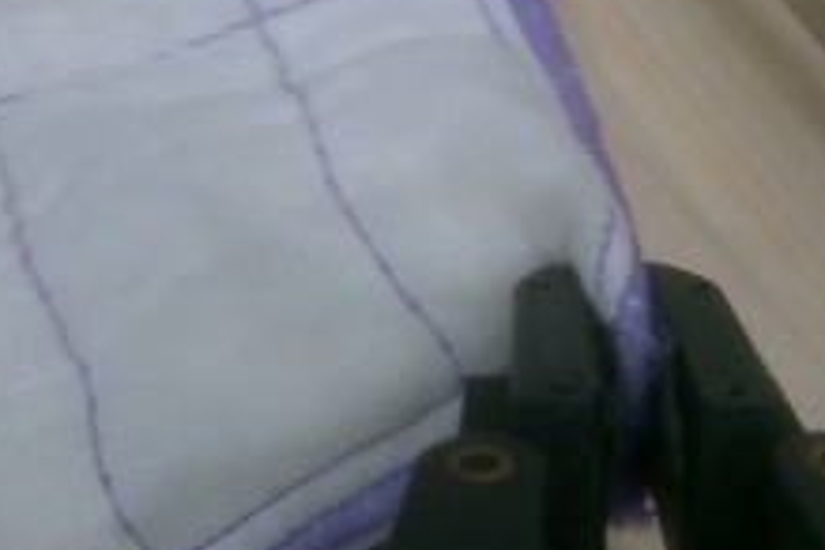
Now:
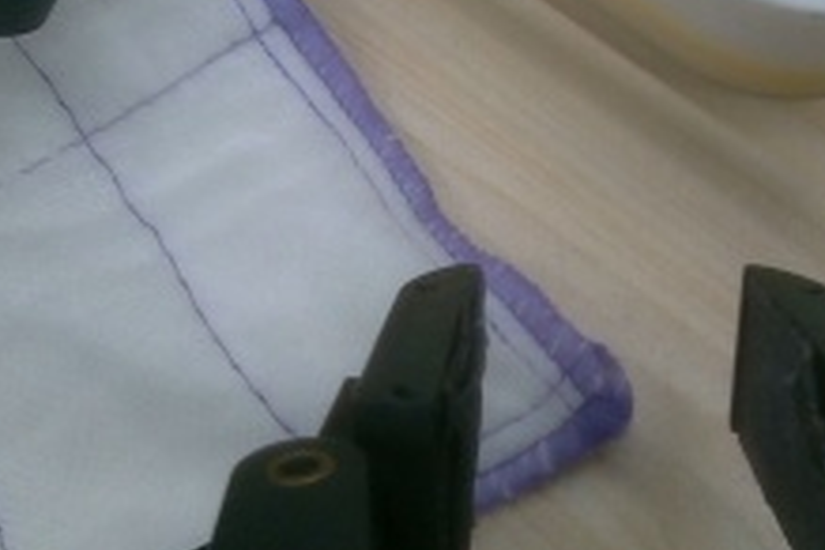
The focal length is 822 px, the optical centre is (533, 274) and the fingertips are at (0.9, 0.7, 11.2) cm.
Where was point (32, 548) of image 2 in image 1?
[120, 426]
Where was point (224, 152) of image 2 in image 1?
[396, 56]
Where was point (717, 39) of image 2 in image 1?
out of view
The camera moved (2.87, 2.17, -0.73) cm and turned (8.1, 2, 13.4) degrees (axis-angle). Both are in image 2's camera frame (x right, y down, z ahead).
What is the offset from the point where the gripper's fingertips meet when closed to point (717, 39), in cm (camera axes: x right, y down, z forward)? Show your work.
Same point in image 1: out of view, so can't triangulate
Estimated depth ≈ 14.4 cm
Right of the camera = (x - centre x) * depth / focal length = (717 - 533) * 14.4 / 822 = 3.2 cm
Down from the camera = (y - centre y) * depth / focal length = (39 - 274) * 14.4 / 822 = -4.1 cm
From the fingertips = (right, down, depth) - fingertips = (3.2, -4.1, 14.4) - (0.9, 0.7, 11.2) = (2.3, -4.8, 3.2) cm
Between the fingers? no
